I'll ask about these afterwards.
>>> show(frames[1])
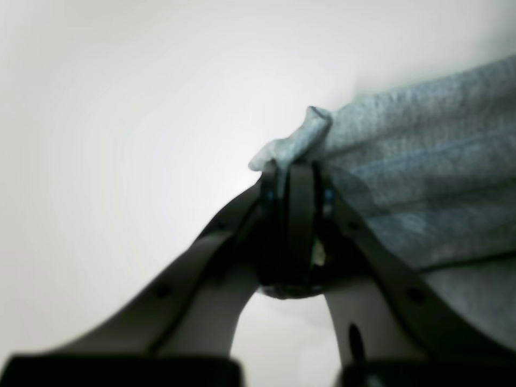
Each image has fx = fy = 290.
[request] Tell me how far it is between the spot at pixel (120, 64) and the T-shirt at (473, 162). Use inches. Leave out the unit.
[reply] 8.4
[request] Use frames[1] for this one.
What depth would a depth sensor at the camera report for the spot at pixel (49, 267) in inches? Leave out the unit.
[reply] 10.5
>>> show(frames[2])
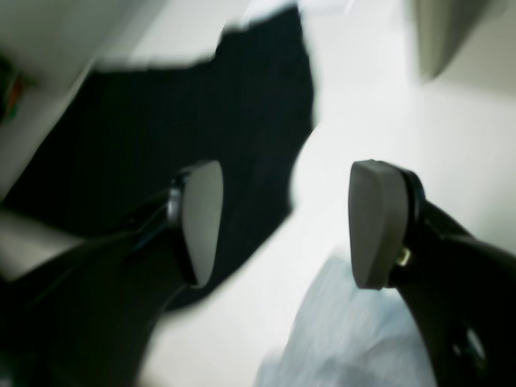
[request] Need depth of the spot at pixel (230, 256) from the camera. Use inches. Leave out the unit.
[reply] 13.1
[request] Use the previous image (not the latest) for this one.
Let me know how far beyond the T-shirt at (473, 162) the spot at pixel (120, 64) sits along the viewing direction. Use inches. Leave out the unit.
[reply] 3.6
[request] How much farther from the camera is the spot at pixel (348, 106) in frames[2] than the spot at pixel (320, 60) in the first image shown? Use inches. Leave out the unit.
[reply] 6.8
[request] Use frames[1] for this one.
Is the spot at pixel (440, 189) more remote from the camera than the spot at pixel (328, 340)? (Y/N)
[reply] N
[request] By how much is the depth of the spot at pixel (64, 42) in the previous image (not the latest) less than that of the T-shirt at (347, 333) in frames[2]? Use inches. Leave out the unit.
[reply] 1.4
